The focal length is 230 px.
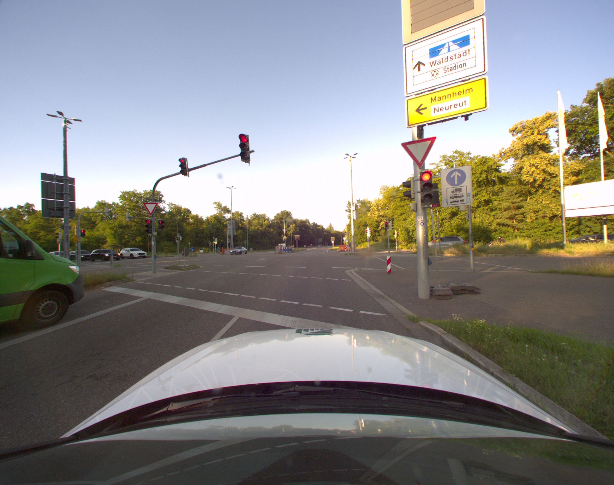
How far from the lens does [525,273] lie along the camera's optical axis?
345 inches

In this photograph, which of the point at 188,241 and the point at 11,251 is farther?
the point at 188,241

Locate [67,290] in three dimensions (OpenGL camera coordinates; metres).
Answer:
(-5.21, -1.05, -4.91)

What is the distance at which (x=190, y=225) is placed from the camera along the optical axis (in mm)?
67414

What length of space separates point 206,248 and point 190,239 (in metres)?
5.30

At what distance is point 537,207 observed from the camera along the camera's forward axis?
33.0 metres

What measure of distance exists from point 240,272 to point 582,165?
1799 inches

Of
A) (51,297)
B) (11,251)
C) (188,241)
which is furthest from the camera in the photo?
(188,241)

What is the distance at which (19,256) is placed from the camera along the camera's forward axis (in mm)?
3877

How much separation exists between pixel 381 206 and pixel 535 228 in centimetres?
3494

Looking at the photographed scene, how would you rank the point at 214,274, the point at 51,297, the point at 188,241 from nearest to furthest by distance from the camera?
the point at 51,297 → the point at 214,274 → the point at 188,241

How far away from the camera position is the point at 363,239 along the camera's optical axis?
195 ft

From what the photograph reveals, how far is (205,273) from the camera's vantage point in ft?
41.2

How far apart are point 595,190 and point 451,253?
9088mm

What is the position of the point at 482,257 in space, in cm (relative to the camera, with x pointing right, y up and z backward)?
(1132, -108, -1518)

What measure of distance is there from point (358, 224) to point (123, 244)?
238 feet

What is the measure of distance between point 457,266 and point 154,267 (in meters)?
20.0

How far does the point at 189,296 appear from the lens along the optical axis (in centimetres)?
678

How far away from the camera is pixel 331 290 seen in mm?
7095

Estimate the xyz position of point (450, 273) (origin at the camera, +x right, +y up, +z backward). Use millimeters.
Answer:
(5791, -1320, -9577)

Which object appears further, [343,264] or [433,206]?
[343,264]

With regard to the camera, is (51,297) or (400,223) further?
(400,223)

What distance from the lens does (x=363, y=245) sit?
57106mm
